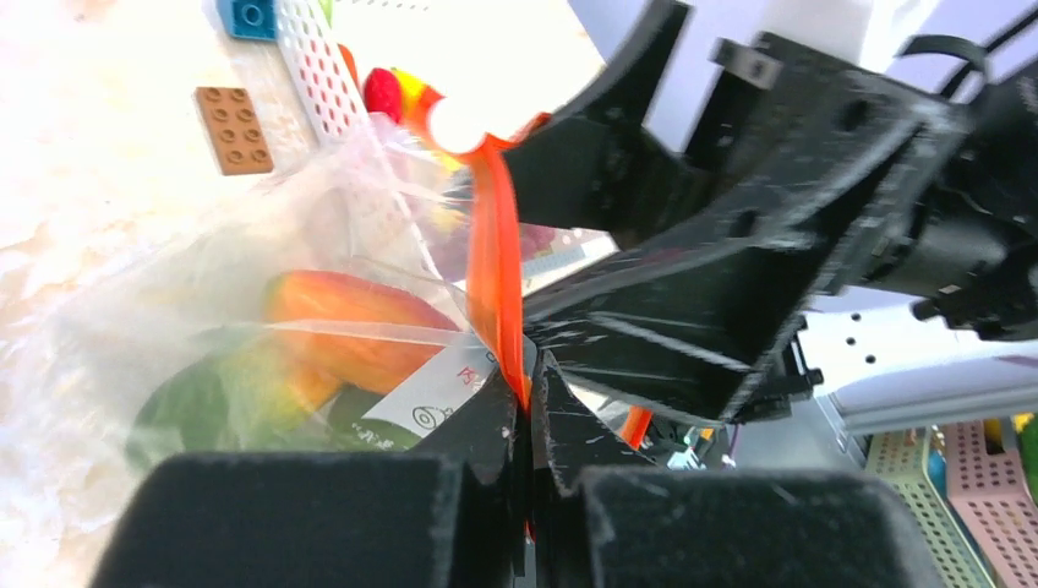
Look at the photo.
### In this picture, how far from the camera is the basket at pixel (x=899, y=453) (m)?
The depth is 0.737m.

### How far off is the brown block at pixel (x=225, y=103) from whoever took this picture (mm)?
Estimated at 367mm.

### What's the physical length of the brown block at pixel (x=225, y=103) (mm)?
around 63mm

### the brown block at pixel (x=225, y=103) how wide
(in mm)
That'd be about 34mm.

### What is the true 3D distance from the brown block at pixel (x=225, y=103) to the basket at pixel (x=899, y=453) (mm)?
898mm

